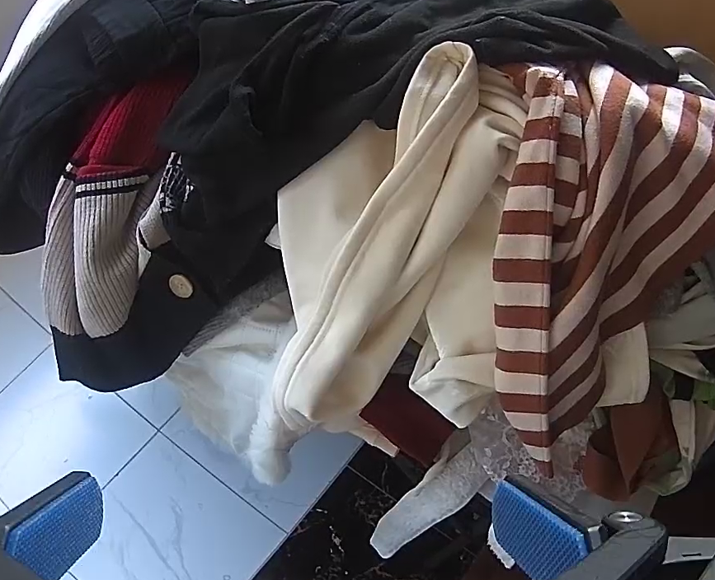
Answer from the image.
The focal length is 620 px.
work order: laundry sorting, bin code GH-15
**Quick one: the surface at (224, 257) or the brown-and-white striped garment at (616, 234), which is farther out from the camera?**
The surface at (224, 257)

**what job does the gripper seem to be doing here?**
it seems to be getting ready to pick up clothes from a messy pile.

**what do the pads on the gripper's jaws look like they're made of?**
blue textured rubber or plastic

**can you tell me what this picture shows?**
a gripper with two jaws faces a heap of mixed clothes, including black, cream and striped pieces, above a floor with pale tiles and a dark marbled area.

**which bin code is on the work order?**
the bin code is GH-15.

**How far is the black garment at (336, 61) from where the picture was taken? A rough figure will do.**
~469 millimetres

